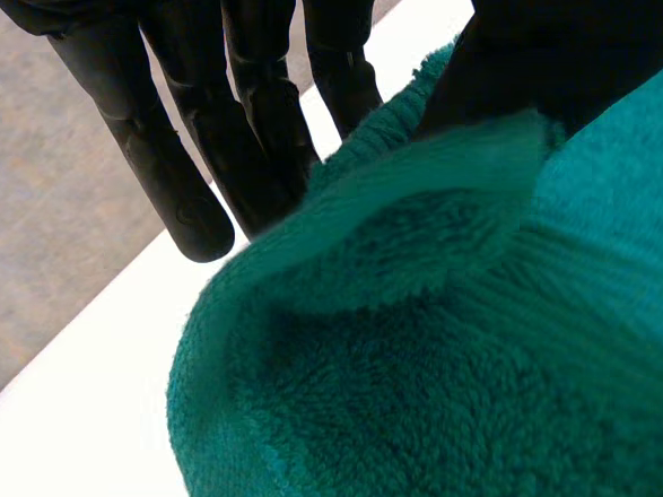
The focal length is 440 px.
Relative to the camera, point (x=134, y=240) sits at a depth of 0.553 metres.
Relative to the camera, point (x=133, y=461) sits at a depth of 0.284 metres.
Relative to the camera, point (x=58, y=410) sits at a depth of 0.392 metres.
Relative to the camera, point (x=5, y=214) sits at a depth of 0.481 metres.
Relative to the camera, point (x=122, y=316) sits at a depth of 0.452 metres.
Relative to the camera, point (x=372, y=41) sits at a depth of 0.602 metres.
